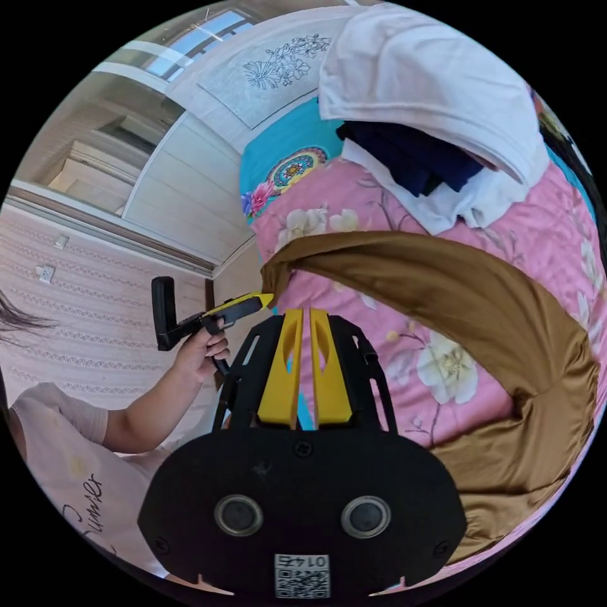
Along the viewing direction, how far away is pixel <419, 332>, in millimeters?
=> 189 mm.
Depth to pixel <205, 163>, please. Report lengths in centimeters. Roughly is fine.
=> 64 cm.
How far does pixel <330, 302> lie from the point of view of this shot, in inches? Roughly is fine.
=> 10 in.
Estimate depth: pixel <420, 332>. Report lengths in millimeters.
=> 188 mm.
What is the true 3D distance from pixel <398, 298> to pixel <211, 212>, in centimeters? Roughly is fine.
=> 117 cm.
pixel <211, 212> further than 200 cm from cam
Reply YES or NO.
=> NO.
